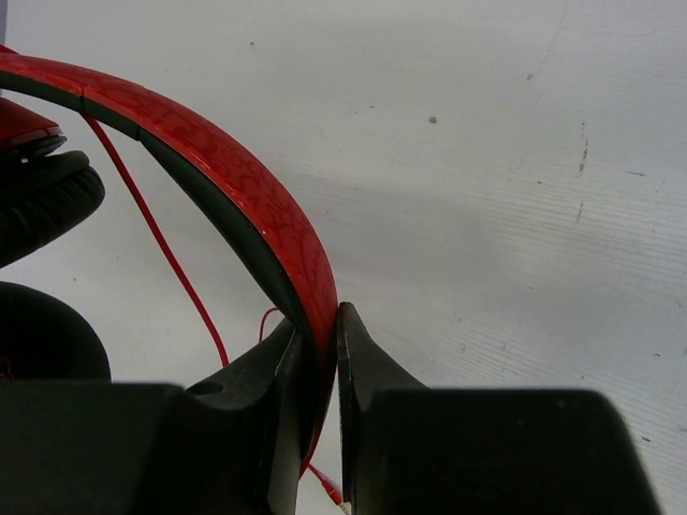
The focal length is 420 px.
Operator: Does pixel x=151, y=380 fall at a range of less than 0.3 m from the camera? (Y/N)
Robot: N
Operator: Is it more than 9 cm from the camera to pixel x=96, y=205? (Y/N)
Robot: Y
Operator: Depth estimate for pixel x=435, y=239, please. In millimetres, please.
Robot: 335 mm
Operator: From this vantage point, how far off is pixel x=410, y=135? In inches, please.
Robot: 13.4 in
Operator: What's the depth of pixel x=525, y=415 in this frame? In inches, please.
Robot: 1.3 in
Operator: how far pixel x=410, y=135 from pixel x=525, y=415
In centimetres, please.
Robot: 33.0 cm
